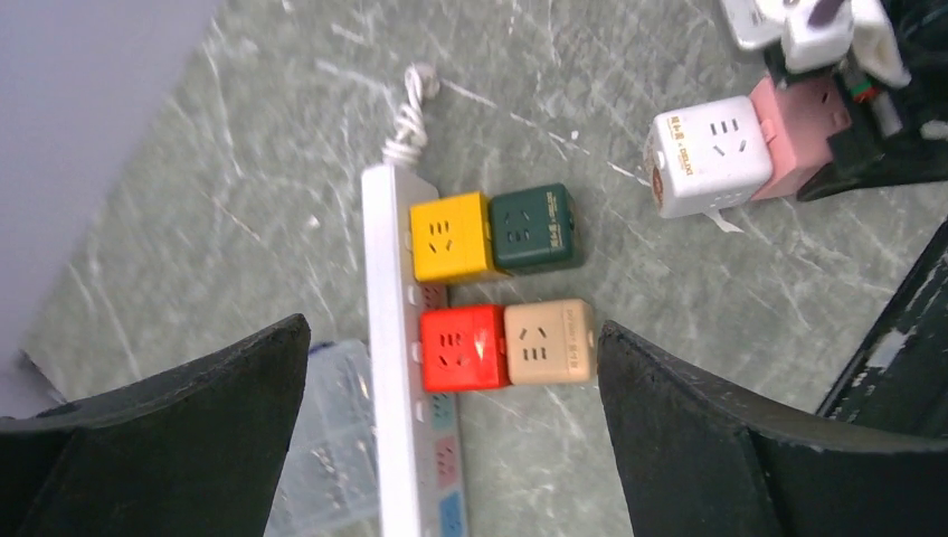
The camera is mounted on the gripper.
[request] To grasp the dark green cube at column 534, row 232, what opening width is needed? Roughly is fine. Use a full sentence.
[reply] To fit around the dark green cube at column 534, row 232, the fingers should spread 6 cm.
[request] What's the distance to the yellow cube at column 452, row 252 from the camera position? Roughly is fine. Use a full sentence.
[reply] The distance between the lens and the yellow cube at column 452, row 252 is 36 cm.
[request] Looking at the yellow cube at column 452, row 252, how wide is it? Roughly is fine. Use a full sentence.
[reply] From the image, the width of the yellow cube at column 452, row 252 is estimated at 6 cm.
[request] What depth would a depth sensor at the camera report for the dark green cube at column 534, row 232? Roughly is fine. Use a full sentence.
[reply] The image puts the dark green cube at column 534, row 232 at a depth of 35 cm.
